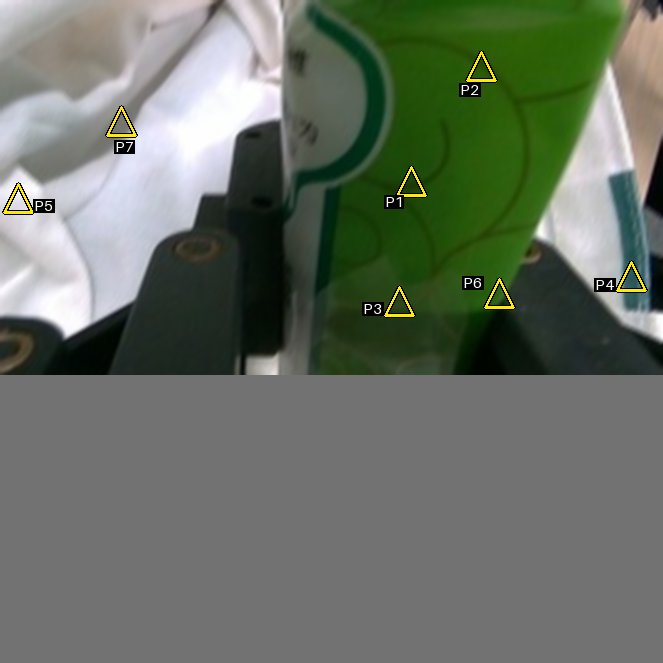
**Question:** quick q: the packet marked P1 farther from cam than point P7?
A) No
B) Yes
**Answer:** A

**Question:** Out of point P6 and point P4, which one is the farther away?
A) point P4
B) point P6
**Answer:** A

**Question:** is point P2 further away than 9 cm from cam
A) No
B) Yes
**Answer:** A

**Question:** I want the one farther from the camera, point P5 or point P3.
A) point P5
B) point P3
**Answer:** A

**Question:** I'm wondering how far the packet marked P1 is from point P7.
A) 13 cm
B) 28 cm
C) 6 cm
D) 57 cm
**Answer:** A

